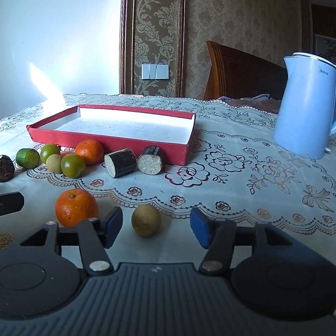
Query: How far does the camera sit from the surface at (x=17, y=227)?
Result: 6.0 inches.
Query: Work out how far the red tray at (x=110, y=143) is from the pale blue electric kettle at (x=312, y=108).
Result: 16.3 inches.
Query: How long would a straight line from the tan round fruit at (x=146, y=219) to the surface at (x=251, y=69) be?
Result: 65.3 inches.
Query: How much depth separates the surface at (x=101, y=194) from the pale blue electric kettle at (x=312, y=108)?
Result: 3.7 inches.
Query: Which has the larger depth value, the red tray at (x=110, y=143) or the tan round fruit at (x=146, y=219)?
Result: The red tray.
Query: Please determine how far apart the surface at (x=167, y=253) and the surface at (x=17, y=227) are.
Result: 6.3 inches.
Query: Quick one: depth of the surface at (x=167, y=253)?
Result: 6.1 inches.
